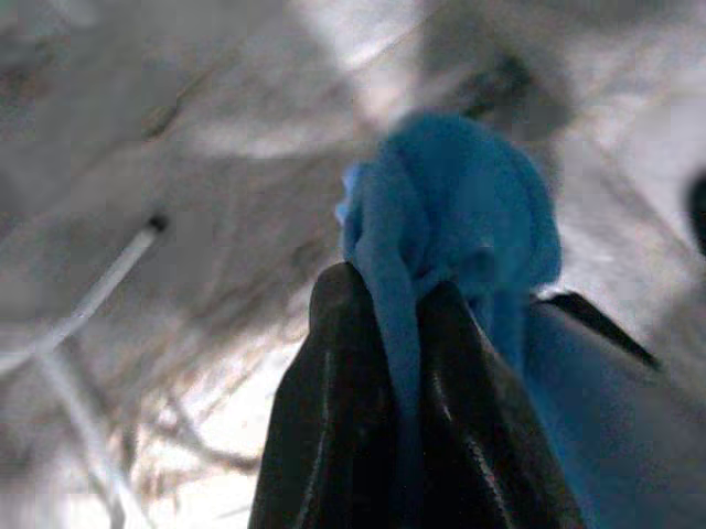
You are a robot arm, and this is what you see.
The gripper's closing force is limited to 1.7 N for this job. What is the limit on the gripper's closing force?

1.7 N

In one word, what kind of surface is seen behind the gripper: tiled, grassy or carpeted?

Tiled

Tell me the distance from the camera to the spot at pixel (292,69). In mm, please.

654 millimeters

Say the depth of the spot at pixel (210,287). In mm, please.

693 millimeters

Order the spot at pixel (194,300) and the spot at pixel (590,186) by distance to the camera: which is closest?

the spot at pixel (590,186)

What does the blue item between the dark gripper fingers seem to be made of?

It seems to be made of soft fabric.

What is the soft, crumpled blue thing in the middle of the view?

a piece of cloth

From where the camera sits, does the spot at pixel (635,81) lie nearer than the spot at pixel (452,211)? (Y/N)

N

